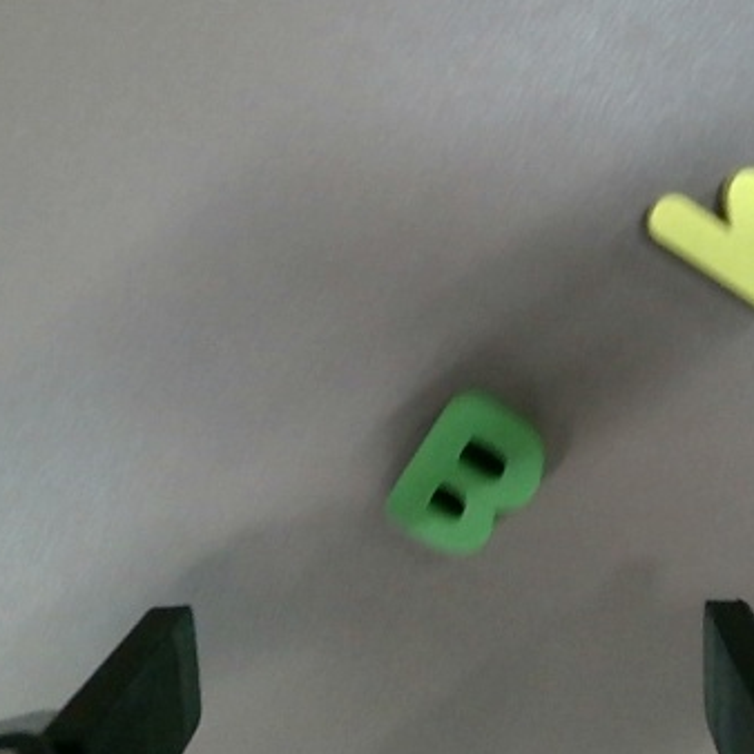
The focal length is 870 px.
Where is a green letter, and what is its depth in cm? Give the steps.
Location: (476, 467)
Edges: (426, 545), (514, 414)
Apparent span = √((514 − 426)² + (545 − 414)²) = 158 px
True span ≈ 3.3 cm
Depth = focal length × true span / apparent span = 870 × 3.3 / 158 = 18.2 cm
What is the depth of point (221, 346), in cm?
18.1
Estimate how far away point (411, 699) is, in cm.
19.2
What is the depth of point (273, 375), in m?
0.18
